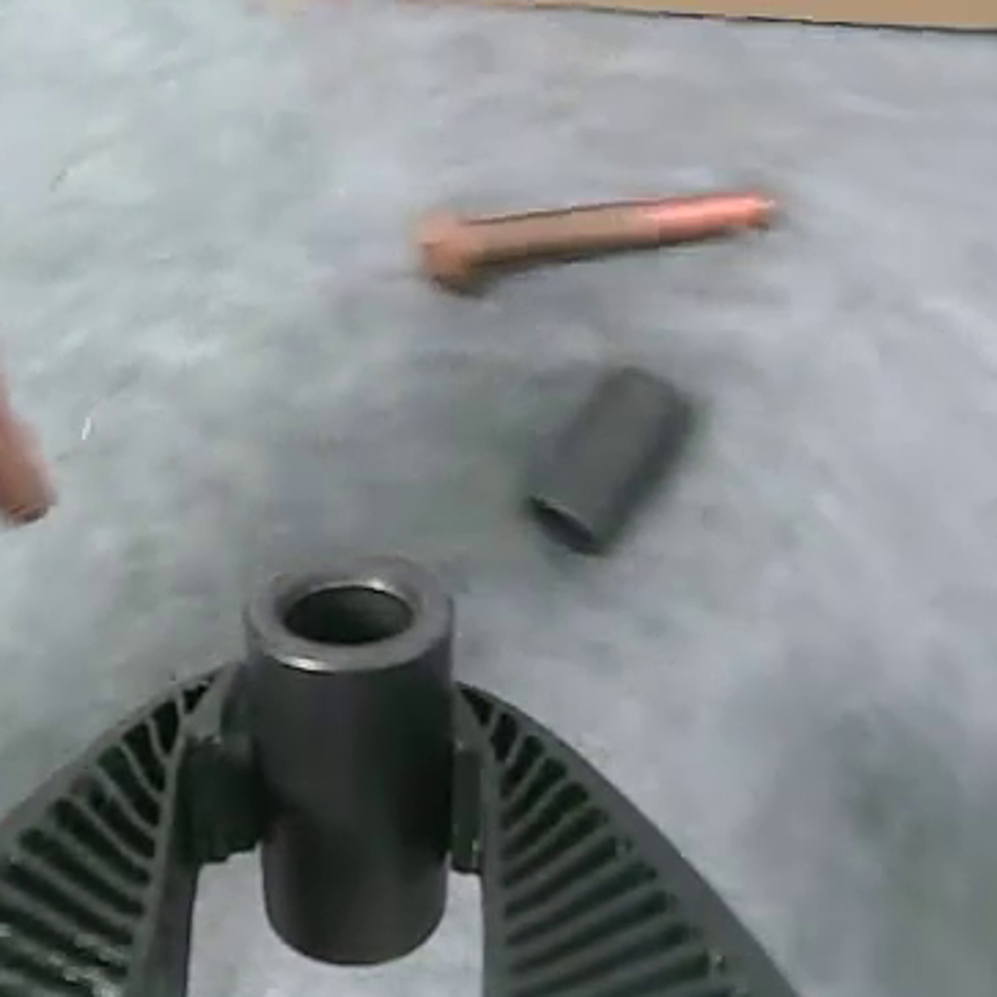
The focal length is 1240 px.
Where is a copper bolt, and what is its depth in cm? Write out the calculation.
Location: (465, 251)
Opposite edges: (422, 256), (734, 232)
Size in the image = √((734 − 422)² + (256 − 232)²) = 313 px
True size ≈ 6.7 cm
Distance from the camera = focal length × true size / size in the image = 1240 × 6.7 / 313 = 26.5 cm
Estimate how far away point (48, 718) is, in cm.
24.8
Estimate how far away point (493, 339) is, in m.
0.27
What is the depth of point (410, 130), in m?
0.30
